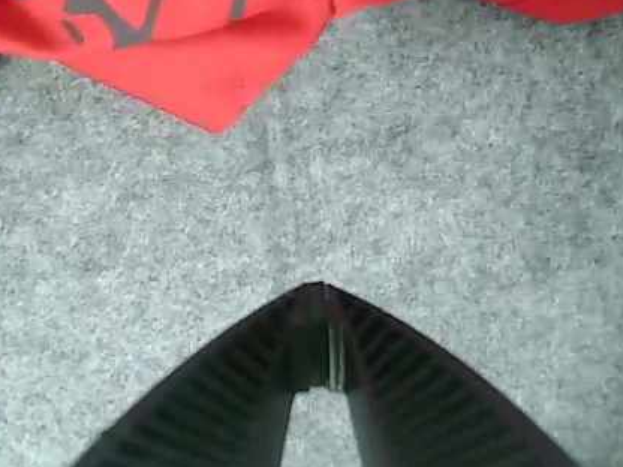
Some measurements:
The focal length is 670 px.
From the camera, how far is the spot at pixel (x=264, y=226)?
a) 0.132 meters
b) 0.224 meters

b

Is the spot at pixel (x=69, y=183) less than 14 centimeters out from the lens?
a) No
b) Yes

a

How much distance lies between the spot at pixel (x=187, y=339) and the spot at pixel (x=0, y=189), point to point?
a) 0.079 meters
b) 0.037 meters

a

